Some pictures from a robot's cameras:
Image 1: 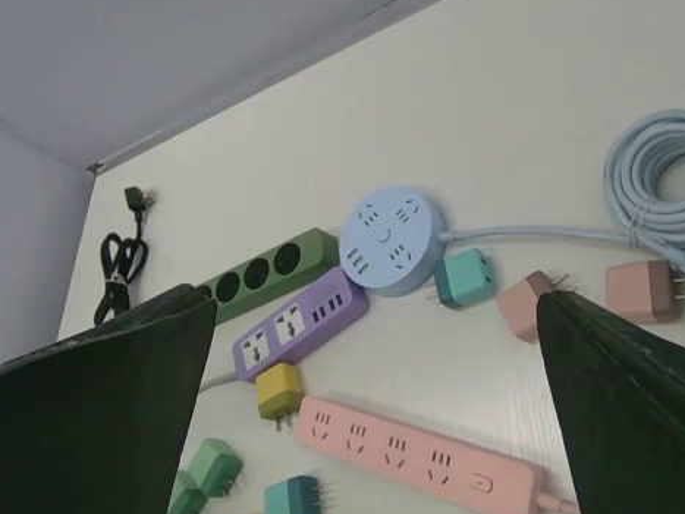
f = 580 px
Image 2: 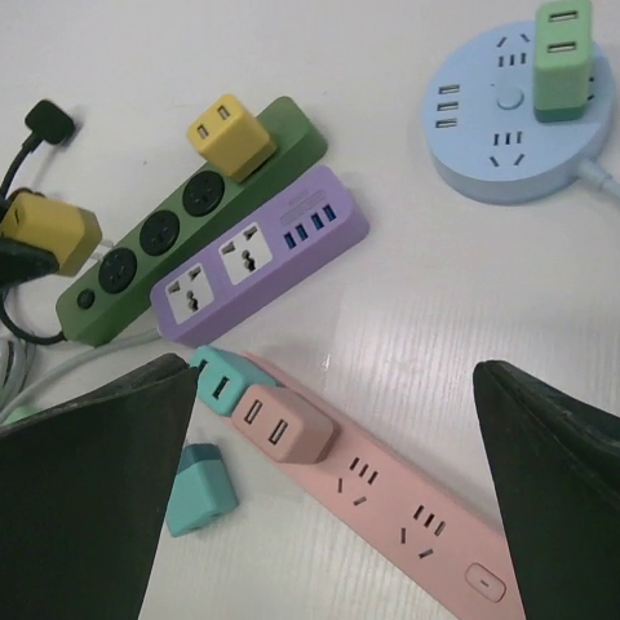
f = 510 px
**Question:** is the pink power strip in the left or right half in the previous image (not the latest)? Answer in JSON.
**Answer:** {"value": "right"}

